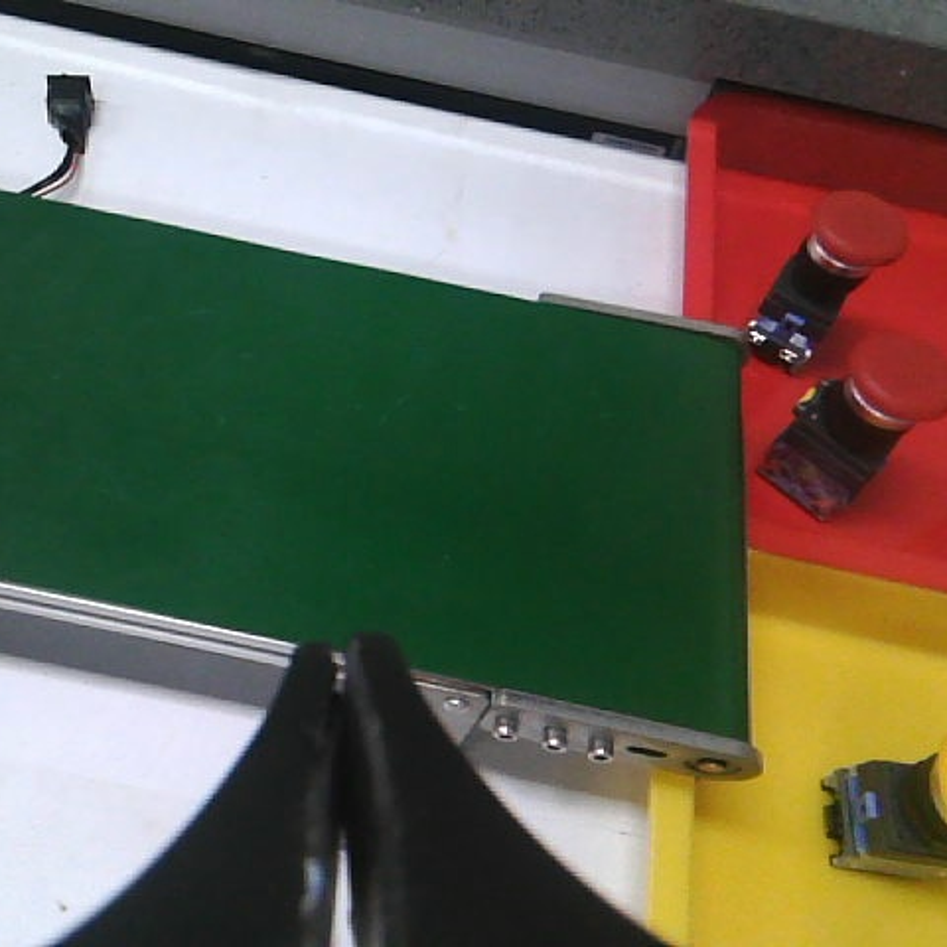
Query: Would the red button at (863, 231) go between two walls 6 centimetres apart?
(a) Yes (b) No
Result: (a) Yes
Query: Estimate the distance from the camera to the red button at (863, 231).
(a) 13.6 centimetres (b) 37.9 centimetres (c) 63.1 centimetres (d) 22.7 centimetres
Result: (b) 37.9 centimetres
